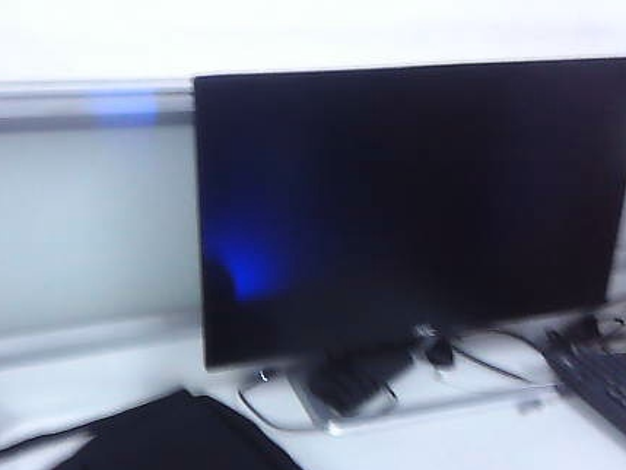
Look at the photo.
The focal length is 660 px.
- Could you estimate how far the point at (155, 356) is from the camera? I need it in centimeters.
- 78.2 cm
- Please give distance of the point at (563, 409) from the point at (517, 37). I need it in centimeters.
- 45.8 cm
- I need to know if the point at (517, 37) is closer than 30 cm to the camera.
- no
